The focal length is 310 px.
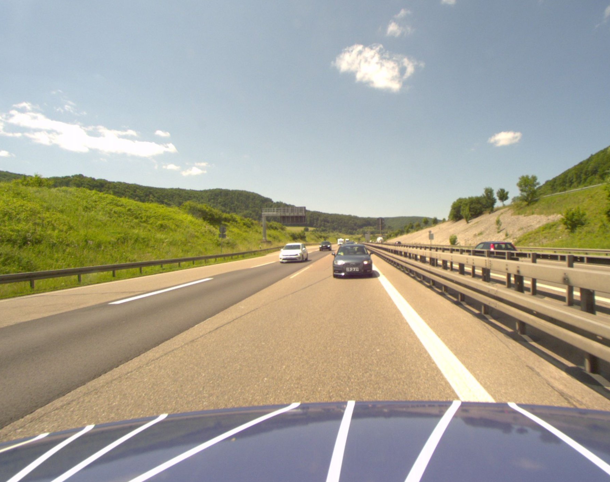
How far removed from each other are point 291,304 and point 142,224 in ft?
92.0

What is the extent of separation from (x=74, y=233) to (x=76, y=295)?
12.1 metres

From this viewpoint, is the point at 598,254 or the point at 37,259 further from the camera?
the point at 598,254

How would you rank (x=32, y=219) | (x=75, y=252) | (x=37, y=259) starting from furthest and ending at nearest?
(x=32, y=219) → (x=75, y=252) → (x=37, y=259)

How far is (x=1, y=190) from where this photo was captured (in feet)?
80.3

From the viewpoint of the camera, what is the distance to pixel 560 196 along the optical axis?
160 ft

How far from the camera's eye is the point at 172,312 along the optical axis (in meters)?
8.43

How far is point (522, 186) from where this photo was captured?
57181mm

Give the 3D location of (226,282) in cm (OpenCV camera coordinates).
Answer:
(-322, 182, 1418)

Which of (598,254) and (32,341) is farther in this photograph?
(598,254)

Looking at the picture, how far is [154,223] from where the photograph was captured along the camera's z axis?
35060mm

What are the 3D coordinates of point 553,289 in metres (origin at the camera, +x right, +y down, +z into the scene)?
(2.81, 0.54, 3.13)

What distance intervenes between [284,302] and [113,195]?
32251 millimetres

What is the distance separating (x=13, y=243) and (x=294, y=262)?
15024mm

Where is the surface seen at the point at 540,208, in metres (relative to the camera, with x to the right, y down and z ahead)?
(42.01, -5.85, 49.71)

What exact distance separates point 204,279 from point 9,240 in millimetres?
9789

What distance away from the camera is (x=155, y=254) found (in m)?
26.7

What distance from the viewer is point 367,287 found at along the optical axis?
34.7 ft

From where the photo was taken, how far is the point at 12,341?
6.73 m

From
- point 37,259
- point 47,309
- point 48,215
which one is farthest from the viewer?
point 48,215

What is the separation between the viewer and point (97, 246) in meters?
22.5

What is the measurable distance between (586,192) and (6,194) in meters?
63.3

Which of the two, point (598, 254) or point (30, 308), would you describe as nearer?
point (30, 308)
